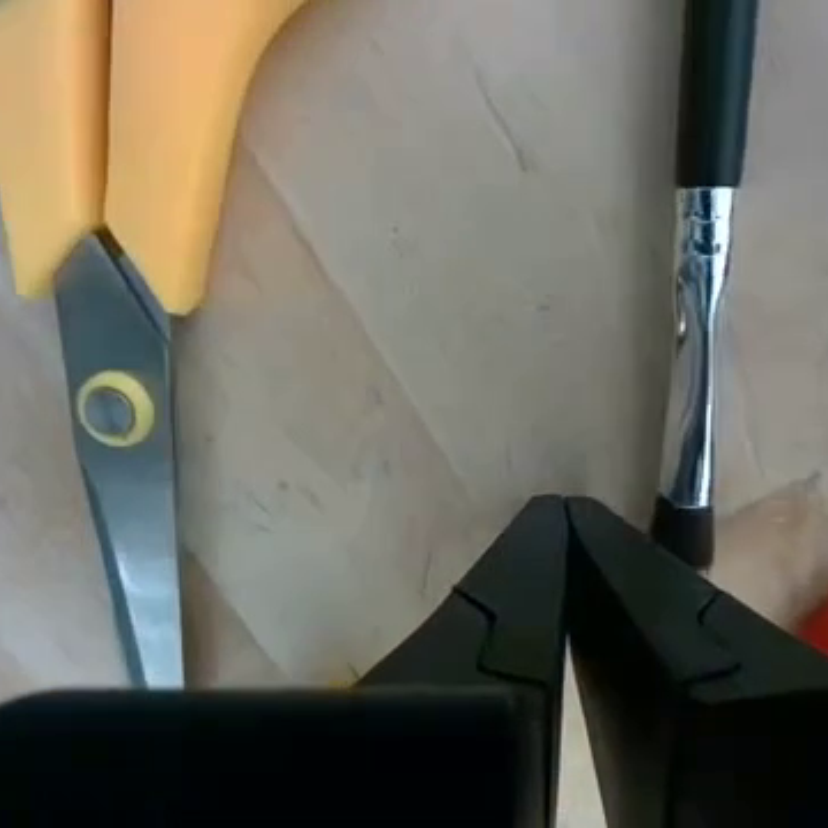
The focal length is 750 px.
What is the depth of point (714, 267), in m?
0.093
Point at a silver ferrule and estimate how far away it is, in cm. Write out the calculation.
Position in the image: (704, 203)
Opposite edges: (687, 507), (706, 188)
Size in pixels = √((706 - 687)² + (507 - 188)²) = 320 px
Physical size ≈ 4.1 cm
Distance = focal length × physical size / size in pixels = 750 × 4.1 / 320 = 9.6 cm
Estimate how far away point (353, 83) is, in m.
0.093
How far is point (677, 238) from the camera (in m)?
0.094
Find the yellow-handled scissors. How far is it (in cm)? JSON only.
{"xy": [106, 79], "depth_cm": 9.1}
